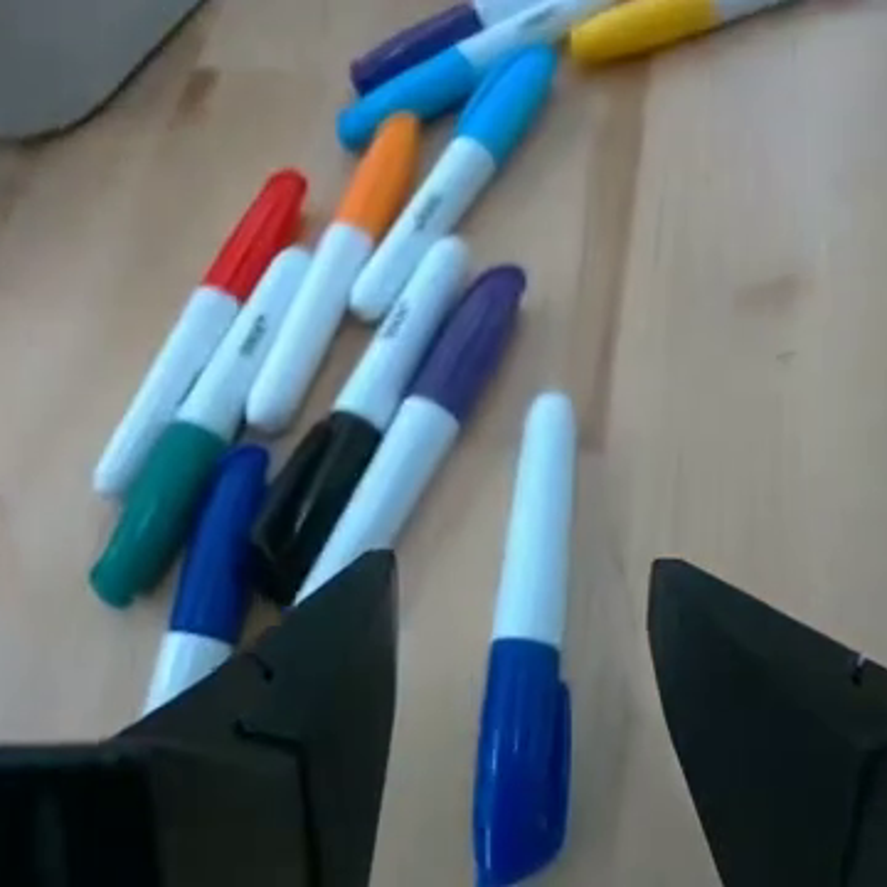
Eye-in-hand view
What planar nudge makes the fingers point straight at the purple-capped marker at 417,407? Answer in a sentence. Correction is 19 mm left and 10 mm up.
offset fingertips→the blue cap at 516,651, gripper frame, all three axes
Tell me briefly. Approximately 1 mm left, 22 mm down and 17 mm forward.
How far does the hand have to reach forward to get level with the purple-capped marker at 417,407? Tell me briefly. Roughly 54 mm ahead of the tips.
